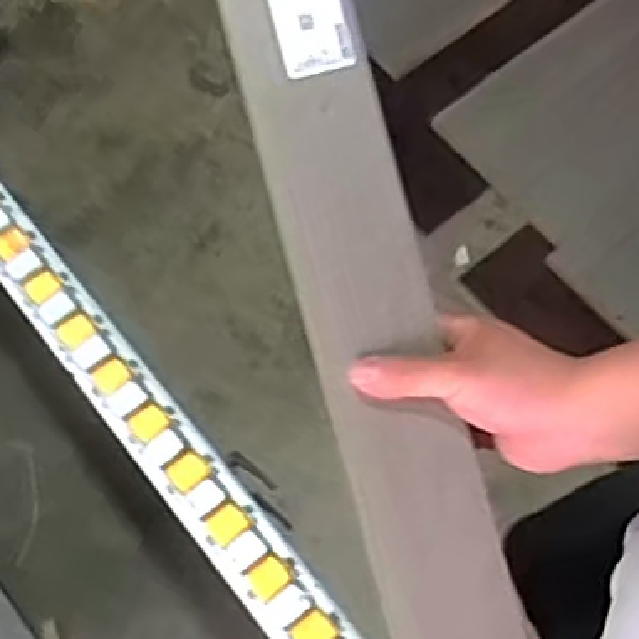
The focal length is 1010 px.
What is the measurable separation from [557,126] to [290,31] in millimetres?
905

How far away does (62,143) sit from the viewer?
6.437ft

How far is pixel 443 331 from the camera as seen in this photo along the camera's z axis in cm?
62.0

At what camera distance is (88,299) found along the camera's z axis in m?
0.83

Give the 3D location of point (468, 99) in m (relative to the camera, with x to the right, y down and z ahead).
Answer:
(0.211, -0.309, 1.416)

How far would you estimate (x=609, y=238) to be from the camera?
1.55 metres

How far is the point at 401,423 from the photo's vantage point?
0.61 meters

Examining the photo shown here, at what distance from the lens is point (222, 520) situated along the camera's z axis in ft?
2.38

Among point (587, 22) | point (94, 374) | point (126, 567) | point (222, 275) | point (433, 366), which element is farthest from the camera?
point (222, 275)

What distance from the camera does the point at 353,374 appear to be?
0.59m

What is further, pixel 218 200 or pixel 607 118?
pixel 218 200

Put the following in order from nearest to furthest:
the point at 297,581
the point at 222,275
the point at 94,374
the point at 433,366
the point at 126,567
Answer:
1. the point at 433,366
2. the point at 297,581
3. the point at 94,374
4. the point at 126,567
5. the point at 222,275

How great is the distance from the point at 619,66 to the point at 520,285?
1.351 ft

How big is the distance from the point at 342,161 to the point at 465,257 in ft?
3.86

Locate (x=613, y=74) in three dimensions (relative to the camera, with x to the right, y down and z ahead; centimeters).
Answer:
(41.9, -34.9, 142.4)

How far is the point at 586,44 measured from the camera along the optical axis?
4.606 ft

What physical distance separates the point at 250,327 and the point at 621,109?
739mm

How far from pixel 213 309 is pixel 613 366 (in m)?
1.26

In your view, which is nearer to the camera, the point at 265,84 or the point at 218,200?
the point at 265,84

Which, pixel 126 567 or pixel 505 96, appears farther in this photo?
pixel 126 567

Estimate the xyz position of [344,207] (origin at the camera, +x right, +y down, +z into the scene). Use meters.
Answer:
(0.016, -0.069, 0.623)

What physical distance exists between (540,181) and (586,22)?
0.24 meters

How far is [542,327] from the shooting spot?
1.70 meters
